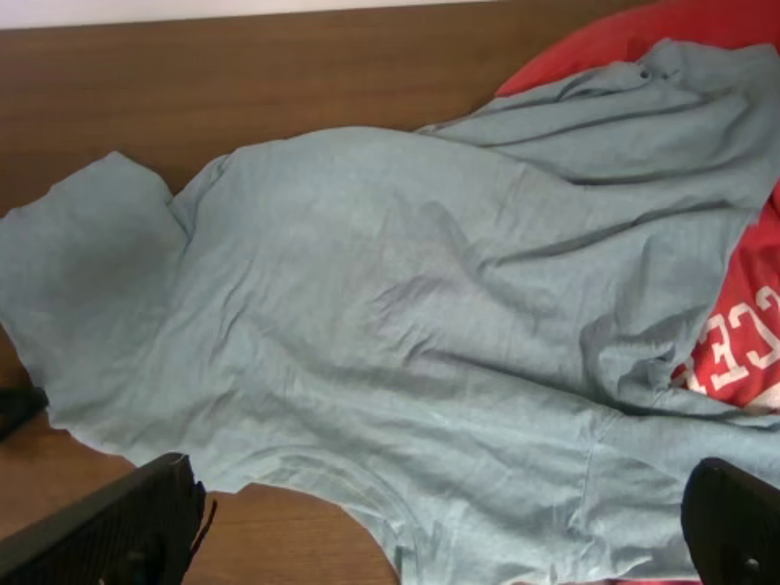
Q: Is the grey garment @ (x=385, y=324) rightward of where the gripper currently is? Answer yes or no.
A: No.
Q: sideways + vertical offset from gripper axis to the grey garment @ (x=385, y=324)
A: You'd move 4.8 centimeters left and 13.7 centimeters down.
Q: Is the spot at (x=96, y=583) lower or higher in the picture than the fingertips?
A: The spot at (x=96, y=583) is lower in the picture.
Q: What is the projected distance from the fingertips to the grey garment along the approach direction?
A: About 31.8 centimeters along the axis.
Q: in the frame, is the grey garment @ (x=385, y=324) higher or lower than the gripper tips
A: In the frame, the grey garment @ (x=385, y=324) appears higher than the gripper tips.
